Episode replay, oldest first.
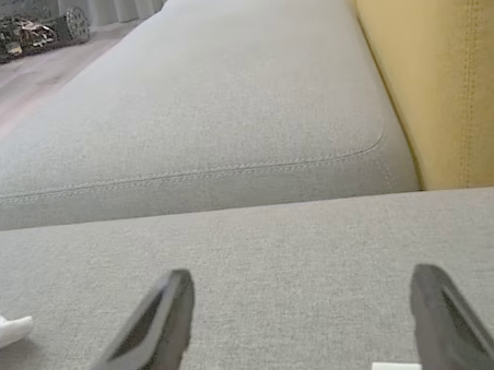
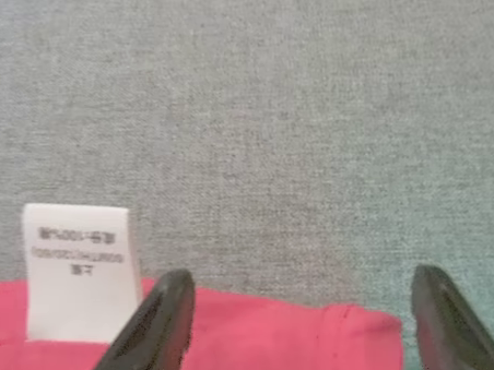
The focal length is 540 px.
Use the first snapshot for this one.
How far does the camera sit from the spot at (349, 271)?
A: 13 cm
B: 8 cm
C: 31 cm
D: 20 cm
C
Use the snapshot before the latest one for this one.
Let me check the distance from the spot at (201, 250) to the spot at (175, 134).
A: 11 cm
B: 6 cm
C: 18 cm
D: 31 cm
D
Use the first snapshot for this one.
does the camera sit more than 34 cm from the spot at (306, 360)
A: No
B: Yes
A
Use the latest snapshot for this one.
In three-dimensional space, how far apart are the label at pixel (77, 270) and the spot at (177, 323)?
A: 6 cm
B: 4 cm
B
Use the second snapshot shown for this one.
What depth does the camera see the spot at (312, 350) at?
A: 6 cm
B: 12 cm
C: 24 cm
B
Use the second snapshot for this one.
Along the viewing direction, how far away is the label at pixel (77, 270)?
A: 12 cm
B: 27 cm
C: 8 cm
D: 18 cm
A
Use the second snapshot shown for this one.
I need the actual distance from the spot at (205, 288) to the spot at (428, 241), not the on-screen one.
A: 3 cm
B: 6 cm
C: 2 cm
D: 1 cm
B
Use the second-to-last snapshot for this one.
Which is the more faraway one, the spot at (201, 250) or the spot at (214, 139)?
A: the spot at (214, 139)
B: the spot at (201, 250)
A
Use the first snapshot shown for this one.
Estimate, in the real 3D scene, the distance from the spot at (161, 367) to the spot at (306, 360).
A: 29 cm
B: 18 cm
B
